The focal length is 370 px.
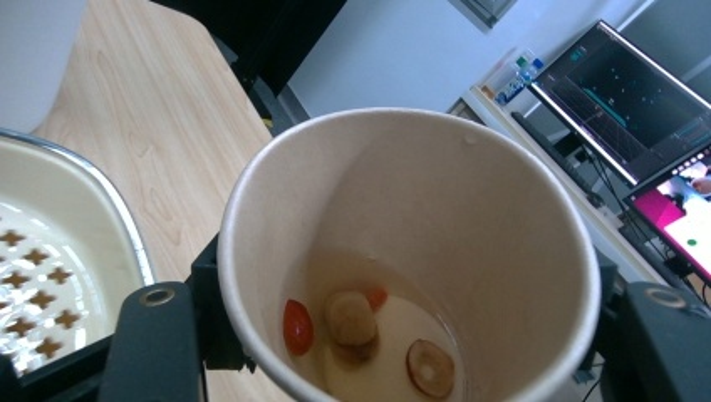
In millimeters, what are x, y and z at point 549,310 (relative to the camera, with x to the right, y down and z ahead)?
(40, 23, 75)

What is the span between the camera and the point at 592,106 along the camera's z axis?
1.50m

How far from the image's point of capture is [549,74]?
1.58 meters

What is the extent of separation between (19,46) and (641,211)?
68.75 inches

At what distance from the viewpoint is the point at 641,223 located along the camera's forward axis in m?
1.41

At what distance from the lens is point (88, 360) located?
0.06m

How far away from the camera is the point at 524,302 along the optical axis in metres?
0.09

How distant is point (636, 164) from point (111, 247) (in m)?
1.77

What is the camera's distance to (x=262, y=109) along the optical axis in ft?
5.56

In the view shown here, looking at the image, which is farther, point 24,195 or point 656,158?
point 656,158

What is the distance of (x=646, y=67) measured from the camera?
140.3 cm

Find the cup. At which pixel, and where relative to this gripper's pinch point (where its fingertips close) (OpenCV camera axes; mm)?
[403, 252], offset (8, 11, 15)

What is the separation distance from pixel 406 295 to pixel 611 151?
1700mm

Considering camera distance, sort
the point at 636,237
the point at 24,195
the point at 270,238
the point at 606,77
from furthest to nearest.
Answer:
the point at 606,77 → the point at 636,237 → the point at 24,195 → the point at 270,238

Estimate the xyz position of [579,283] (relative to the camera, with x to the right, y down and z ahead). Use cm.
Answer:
(4.2, 1.6, 6.8)

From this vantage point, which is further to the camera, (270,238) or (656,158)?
(656,158)

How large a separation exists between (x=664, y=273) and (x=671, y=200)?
0.30 metres

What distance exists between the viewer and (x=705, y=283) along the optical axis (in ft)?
4.21
